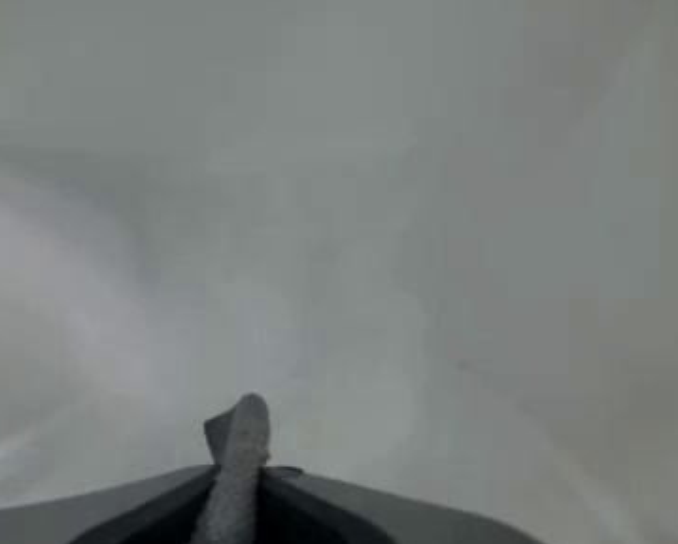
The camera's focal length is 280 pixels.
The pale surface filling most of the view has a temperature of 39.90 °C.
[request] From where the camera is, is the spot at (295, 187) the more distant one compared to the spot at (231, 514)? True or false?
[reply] True
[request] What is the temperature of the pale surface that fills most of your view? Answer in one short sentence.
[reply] The pale surface has a temperature of 39.90 °C.
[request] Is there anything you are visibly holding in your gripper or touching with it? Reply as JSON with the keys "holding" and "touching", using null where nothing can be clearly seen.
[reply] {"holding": null, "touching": null}
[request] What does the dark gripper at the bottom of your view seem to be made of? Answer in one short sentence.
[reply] It seems to be made mostly of dark plastic or rubber.
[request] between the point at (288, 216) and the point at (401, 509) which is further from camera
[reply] The point at (288, 216) sits farther back.
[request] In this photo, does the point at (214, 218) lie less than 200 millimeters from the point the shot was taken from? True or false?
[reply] True
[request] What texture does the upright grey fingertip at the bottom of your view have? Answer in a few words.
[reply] Rough, speckled and grainy
